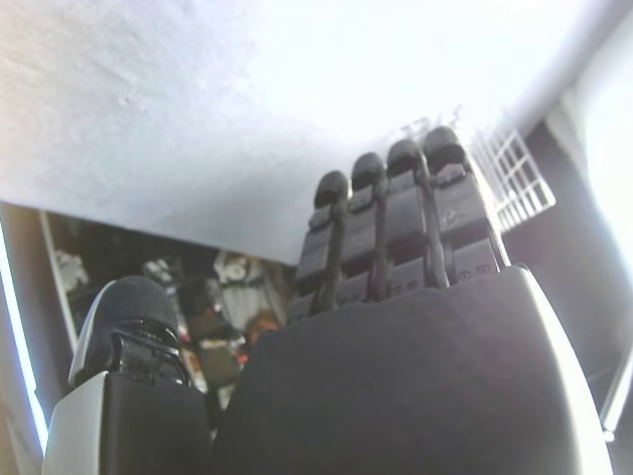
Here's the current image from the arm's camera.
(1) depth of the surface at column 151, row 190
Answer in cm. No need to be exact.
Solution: Maybe 35 cm.
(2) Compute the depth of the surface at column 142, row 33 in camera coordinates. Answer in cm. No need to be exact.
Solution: About 20 cm.
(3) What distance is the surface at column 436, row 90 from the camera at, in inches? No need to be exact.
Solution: Looks like 15 in.
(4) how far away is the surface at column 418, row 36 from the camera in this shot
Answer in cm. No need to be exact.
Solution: Close to 28 cm.
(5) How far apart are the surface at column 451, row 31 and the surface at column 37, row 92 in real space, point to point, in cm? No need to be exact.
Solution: Close to 31 cm.
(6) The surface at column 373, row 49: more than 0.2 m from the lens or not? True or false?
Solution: True.
